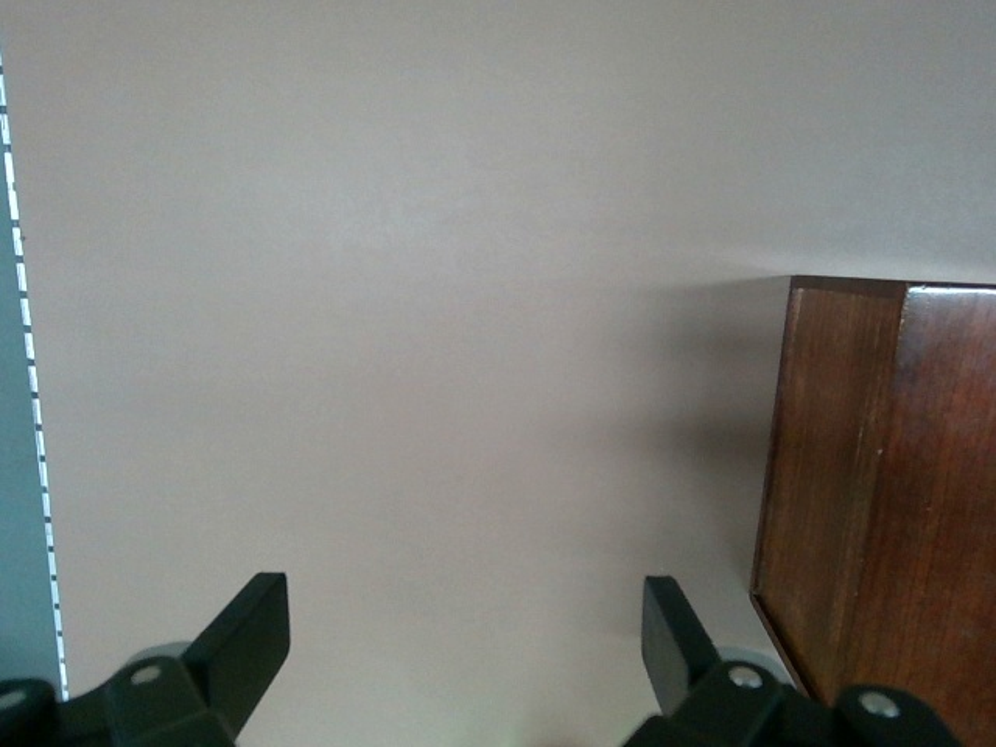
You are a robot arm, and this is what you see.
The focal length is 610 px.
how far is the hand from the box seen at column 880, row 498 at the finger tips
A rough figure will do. 36 cm
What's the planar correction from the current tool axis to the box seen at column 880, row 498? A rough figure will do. 27 cm right, 4 cm down
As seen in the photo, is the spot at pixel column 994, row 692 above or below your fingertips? below
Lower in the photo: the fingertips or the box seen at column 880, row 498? the fingertips
